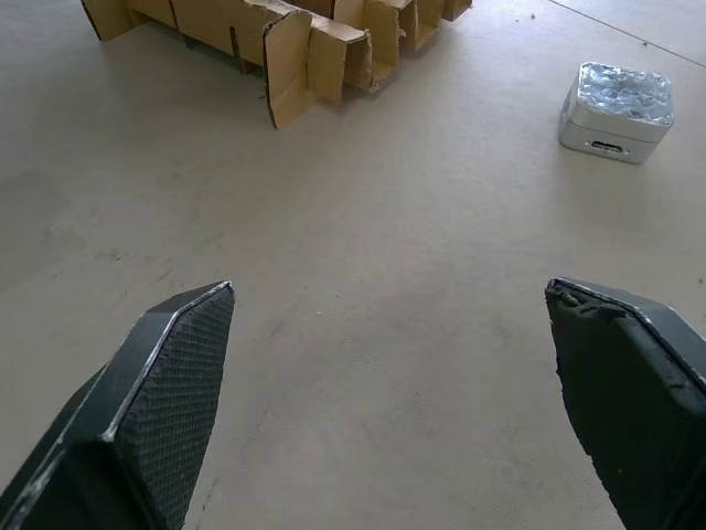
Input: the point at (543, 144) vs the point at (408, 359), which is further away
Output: The point at (543, 144).
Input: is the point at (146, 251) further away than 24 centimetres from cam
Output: No.
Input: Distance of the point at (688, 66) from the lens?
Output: Roughly 23.9 centimetres.
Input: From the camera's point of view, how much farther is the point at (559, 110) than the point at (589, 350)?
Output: Roughly 13.9 centimetres.
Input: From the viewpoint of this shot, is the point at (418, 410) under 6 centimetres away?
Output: No.
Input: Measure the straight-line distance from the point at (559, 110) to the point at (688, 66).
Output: Roughly 9.1 centimetres.
